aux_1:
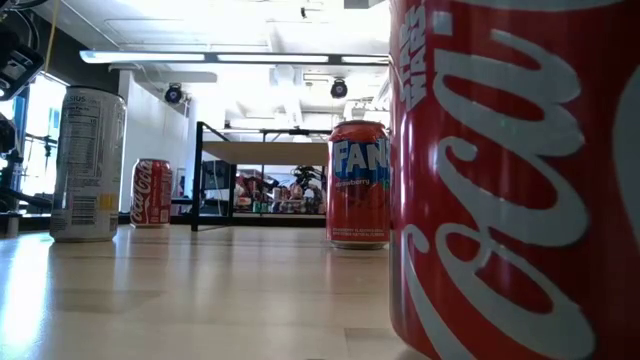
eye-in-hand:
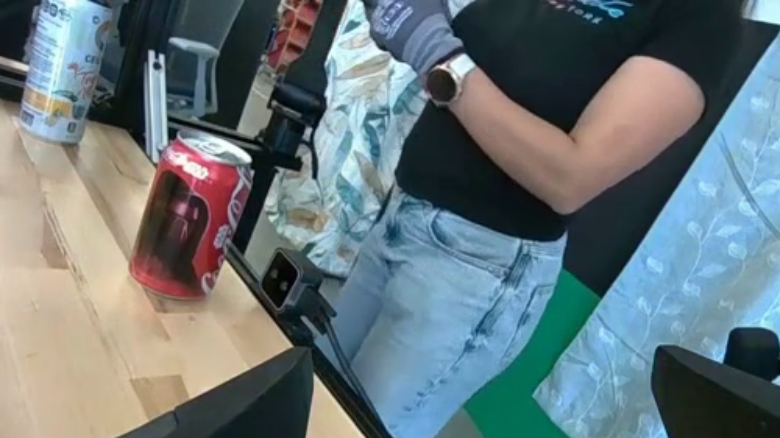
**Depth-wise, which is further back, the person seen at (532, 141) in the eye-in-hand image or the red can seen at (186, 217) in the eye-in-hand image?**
person

